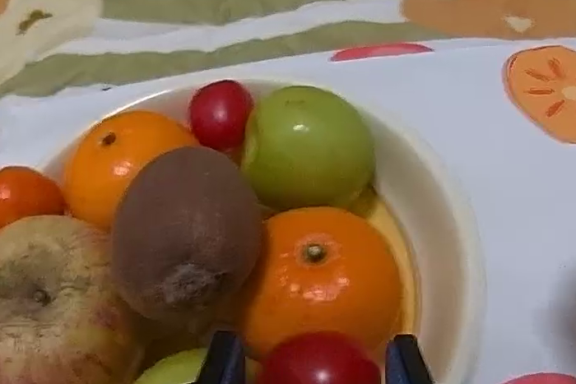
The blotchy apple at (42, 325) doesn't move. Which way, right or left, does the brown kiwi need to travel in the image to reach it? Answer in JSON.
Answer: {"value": "left"}
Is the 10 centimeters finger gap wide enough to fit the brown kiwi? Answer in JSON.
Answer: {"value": true}
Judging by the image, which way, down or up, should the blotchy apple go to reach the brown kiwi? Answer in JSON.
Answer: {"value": "up"}
